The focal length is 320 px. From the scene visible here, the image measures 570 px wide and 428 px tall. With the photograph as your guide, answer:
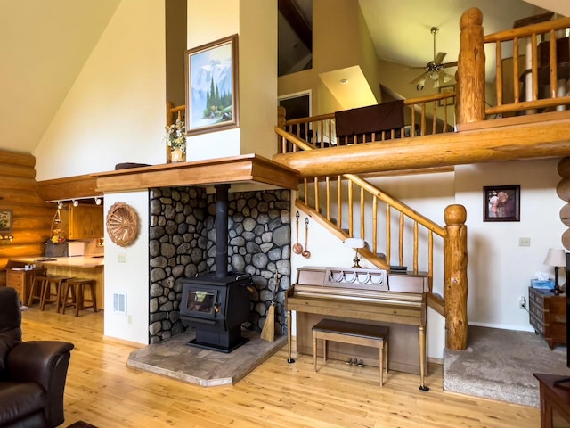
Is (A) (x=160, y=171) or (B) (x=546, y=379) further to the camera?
(A) (x=160, y=171)

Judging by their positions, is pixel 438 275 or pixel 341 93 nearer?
pixel 438 275

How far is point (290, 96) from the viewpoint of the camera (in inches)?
276

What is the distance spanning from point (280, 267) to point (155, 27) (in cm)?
421

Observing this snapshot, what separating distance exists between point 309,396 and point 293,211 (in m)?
2.19

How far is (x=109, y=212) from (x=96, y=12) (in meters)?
3.57

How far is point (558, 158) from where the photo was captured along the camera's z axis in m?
3.73

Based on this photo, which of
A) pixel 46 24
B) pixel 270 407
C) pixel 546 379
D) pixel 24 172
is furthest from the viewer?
pixel 24 172

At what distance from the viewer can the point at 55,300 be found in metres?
6.44

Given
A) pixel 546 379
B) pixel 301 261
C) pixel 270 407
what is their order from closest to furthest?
pixel 546 379, pixel 270 407, pixel 301 261

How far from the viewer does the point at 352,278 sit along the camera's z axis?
349cm

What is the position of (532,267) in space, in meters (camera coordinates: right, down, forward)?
(3.07, 0.67, 3.92)

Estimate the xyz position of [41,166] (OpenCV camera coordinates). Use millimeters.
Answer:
(-4975, -973, 6441)

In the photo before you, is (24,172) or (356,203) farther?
(24,172)

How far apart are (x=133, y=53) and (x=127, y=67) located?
0.77 feet

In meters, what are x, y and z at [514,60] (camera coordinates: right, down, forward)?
(2.14, -1.43, 2.95)

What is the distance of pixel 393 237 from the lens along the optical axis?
465cm

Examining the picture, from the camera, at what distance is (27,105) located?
18.9ft

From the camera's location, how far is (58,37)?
528cm

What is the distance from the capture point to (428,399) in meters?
2.85

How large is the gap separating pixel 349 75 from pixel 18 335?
6.61m

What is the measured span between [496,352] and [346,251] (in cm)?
181

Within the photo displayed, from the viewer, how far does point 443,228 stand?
11.0ft
